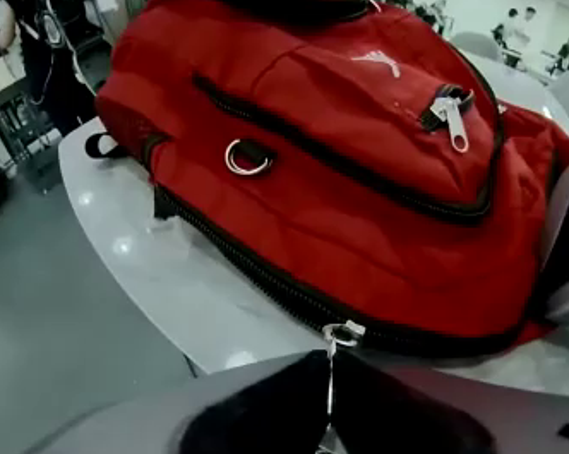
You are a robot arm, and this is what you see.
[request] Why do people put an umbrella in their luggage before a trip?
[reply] In case it rains
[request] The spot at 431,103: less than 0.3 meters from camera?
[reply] Yes.
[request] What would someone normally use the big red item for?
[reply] Carrying belongings
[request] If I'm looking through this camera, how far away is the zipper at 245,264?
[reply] About 0.142 meters.
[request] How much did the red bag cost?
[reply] I can't tell its price from the photo.
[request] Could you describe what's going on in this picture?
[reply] A red bag with black zippers is lying on a shiny, light-coloured table with a curved edge. Dark gripper fingers at the bottom are near a metal zipper pull. A few people and some furniture are visible in the blurry background.
